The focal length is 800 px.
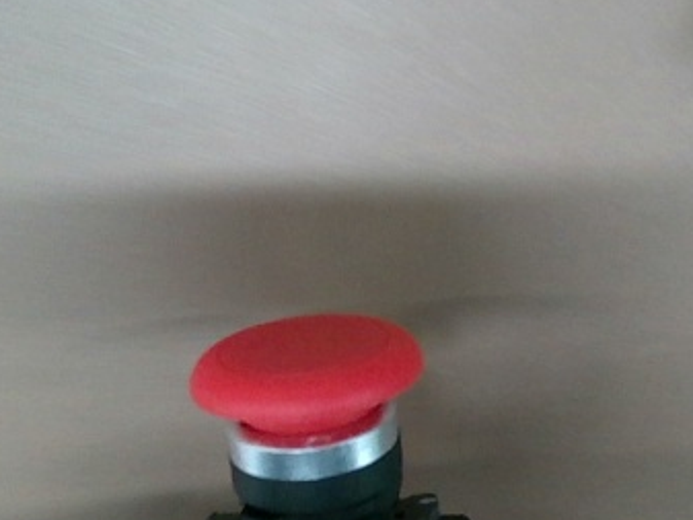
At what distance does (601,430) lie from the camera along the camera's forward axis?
0.180 meters

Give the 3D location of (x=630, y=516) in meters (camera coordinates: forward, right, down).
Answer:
(0.184, 0.067, 0.060)

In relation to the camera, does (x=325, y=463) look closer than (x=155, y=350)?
Yes

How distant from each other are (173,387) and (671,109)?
12.3 cm

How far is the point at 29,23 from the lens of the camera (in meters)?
0.160

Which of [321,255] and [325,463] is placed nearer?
[325,463]

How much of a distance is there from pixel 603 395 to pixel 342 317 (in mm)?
67

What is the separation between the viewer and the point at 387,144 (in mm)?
167

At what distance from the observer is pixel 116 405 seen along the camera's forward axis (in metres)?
0.174

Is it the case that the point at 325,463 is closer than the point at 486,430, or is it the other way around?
the point at 325,463

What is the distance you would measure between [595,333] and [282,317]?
0.069m

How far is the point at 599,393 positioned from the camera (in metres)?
0.178

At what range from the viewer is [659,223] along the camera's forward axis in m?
0.172

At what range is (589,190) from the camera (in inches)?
6.69

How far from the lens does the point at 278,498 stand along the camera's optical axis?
133 millimetres

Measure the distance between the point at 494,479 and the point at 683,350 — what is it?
0.171 feet

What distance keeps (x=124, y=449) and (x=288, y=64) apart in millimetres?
90

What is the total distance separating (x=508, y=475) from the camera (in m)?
0.180

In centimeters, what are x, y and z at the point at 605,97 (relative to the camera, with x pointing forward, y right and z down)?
(16.7, 5.5, -3.5)

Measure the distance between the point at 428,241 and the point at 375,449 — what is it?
0.053m

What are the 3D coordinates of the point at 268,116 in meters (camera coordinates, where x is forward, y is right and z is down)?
(0.165, -0.016, -0.030)
